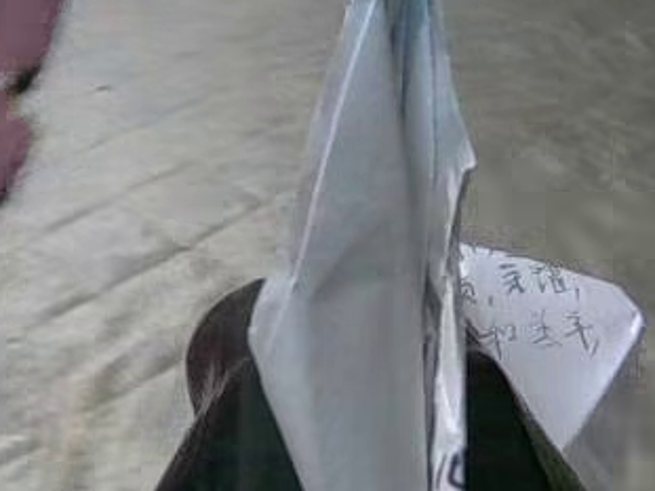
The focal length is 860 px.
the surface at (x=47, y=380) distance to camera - 56 centimeters
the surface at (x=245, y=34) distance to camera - 103 centimeters
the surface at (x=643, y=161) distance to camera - 85 centimeters
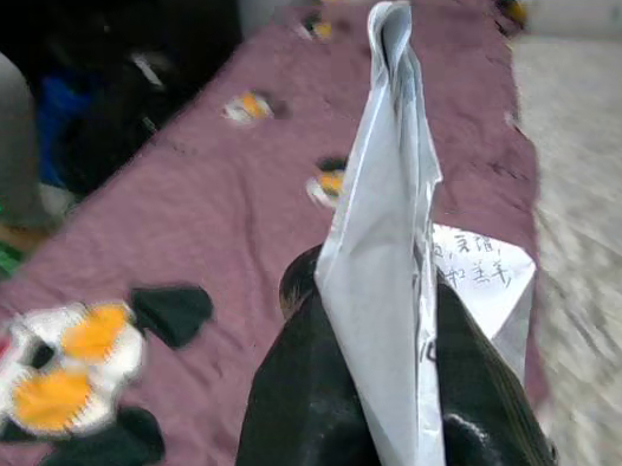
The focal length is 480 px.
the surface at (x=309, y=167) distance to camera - 72 centimeters
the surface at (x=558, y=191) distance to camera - 66 centimeters
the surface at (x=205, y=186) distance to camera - 69 centimeters
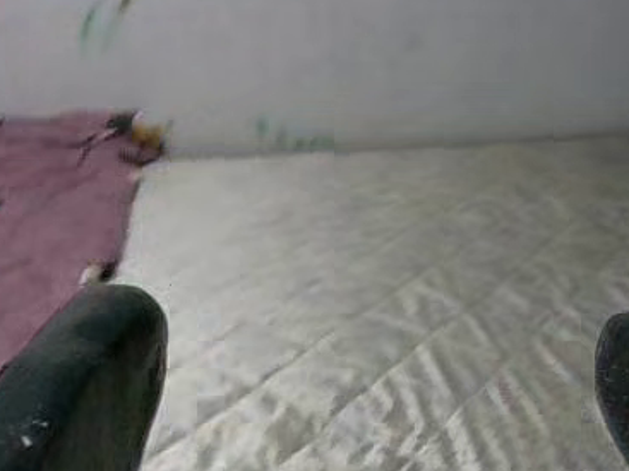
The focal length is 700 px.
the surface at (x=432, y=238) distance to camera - 104 centimeters
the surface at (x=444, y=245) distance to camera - 102 centimeters
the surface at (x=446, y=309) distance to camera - 86 centimeters
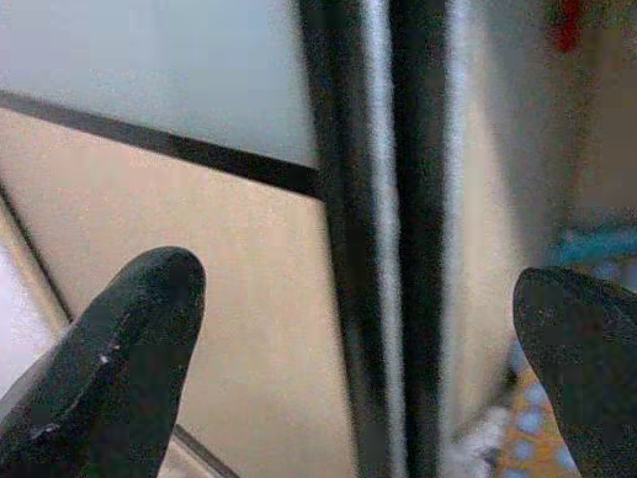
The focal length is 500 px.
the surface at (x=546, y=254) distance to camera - 67 centimeters
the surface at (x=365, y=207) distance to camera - 30 centimeters
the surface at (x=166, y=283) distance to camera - 8 centimeters
